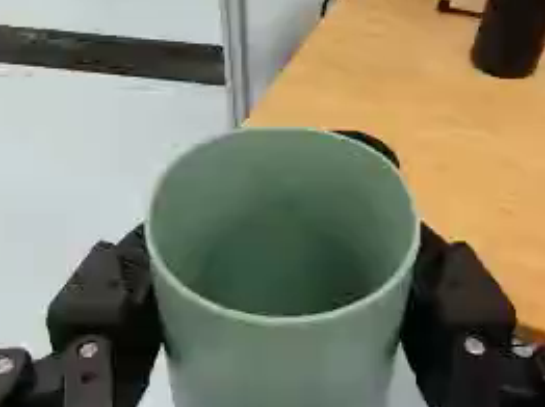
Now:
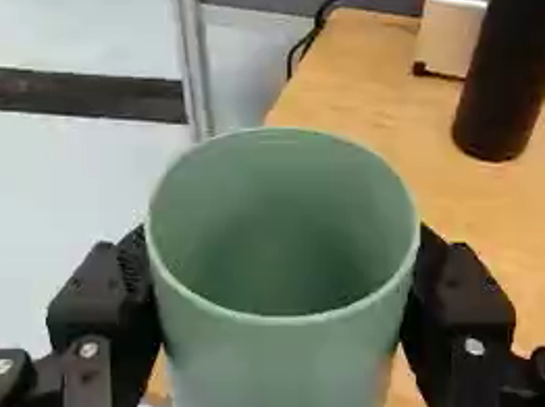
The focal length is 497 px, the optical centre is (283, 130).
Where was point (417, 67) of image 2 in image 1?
[441, 4]
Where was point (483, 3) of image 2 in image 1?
out of view
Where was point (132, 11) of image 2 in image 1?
out of view
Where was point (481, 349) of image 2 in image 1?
on the gripper
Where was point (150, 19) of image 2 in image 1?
out of view
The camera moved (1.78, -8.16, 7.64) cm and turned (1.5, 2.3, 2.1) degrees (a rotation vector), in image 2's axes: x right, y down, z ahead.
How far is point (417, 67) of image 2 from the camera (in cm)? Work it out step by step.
In image 1: (441, 4)
Lens distortion: small
With the camera's turn undone = (441, 4) rotated by (-1.5, -2.3, -2.1) degrees = (414, 14)
Shift in y = 14 - 67 = -53 px
Pixels from centre = 14 - 130 = -116 px
Depth = (focal length × move down - pixels from centre × move ahead) / shift = (497 × (-8.16) - (-116) × 7.64) / (-53) = (-4055.52 - (-886.24)) / (-53) = -3169.28 / (-53) = 59.8 cm
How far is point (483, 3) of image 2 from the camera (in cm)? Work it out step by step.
In image 1: out of view, so can't triangulate
Depth by eye ≈ 53.7 cm
